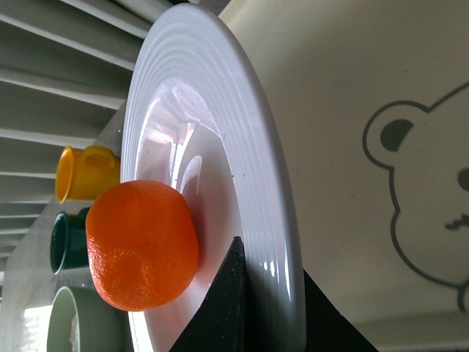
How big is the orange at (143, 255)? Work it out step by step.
Physical size ~ 6.4 cm
Opposite edges: (129, 182), (154, 306)
Size in the image = sqrt((154 - 129)**2 + (306 - 182)**2) = 126 px
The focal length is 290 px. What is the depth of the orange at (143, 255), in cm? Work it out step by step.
Distance from the camera = focal length * physical size / size in the image = 290 * 6.4 / 126 = 14.7 cm
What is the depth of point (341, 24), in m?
0.177
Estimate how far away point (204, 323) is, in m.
0.062
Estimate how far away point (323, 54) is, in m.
0.184
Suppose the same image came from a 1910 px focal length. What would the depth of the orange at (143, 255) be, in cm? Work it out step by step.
Distance from the camera = focal length * physical size / size in the image = 1910 * 6.4 / 126 = 97.0 cm
